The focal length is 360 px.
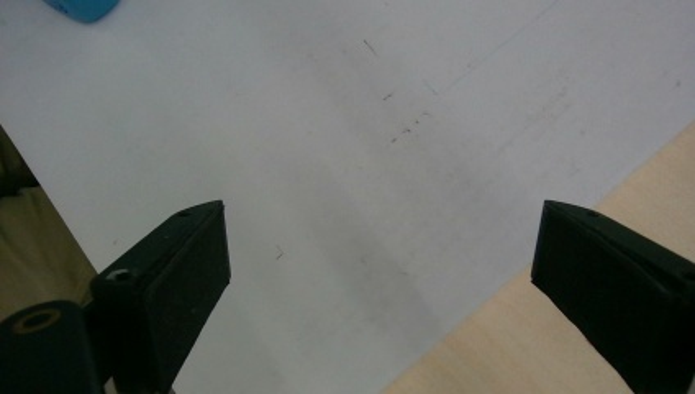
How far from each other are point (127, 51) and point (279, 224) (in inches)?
6.72

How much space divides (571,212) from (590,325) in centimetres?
2.5

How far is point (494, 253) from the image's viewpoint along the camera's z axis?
0.22 metres

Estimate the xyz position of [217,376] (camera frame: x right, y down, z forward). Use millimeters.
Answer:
(-79, 109, 215)

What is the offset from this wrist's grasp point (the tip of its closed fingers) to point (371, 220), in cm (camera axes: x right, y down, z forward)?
(0.7, 0.9, 11.7)

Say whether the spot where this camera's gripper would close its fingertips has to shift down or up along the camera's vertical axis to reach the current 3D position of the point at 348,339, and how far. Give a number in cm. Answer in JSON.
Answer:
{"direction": "down", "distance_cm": 8.0}

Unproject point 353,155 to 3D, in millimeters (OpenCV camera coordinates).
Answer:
(4, -28, 237)

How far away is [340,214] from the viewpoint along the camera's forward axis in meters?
0.23

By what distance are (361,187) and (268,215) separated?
63 mm

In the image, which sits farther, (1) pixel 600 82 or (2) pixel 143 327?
(1) pixel 600 82

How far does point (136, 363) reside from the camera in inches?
2.48

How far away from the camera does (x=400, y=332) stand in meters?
0.22

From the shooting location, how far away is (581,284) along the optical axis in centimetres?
7.8

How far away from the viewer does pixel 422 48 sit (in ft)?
0.82

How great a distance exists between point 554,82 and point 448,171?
3.87 inches

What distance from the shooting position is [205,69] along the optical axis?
0.826 feet

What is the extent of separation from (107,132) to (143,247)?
222mm

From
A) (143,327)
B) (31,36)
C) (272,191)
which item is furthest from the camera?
(31,36)

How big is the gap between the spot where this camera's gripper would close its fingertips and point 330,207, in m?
0.12

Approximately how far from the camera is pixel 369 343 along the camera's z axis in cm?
21.6

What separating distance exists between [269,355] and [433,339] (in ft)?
0.33

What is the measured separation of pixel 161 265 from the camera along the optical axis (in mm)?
66

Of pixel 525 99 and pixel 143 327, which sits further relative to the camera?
pixel 525 99

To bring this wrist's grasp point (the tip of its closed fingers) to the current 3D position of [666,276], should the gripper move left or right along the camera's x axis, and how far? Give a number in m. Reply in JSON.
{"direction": "right", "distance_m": 0.046}

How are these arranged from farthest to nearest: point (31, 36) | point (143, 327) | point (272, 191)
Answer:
point (31, 36) → point (272, 191) → point (143, 327)

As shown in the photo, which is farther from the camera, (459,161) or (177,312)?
(459,161)

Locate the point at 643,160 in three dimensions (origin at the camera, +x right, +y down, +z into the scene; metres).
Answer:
(0.194, -0.024, 0.232)
